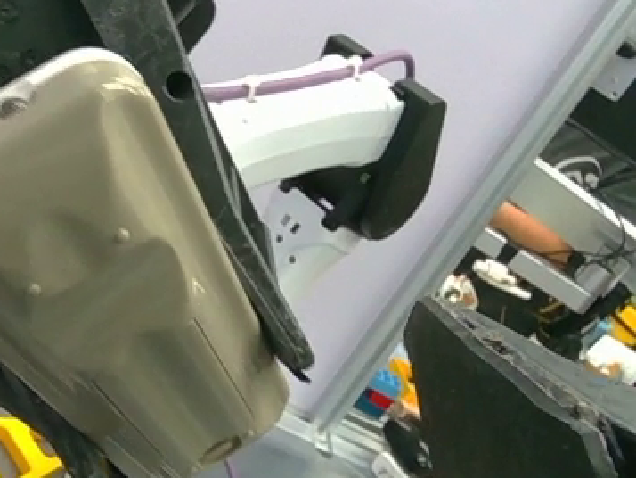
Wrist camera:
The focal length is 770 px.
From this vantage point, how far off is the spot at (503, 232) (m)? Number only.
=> 1.05
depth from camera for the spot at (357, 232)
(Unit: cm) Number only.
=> 57
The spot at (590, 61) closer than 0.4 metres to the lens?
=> No.
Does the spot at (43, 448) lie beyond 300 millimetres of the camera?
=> Yes.
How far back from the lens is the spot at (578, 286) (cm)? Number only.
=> 104
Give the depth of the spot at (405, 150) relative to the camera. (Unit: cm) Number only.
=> 52
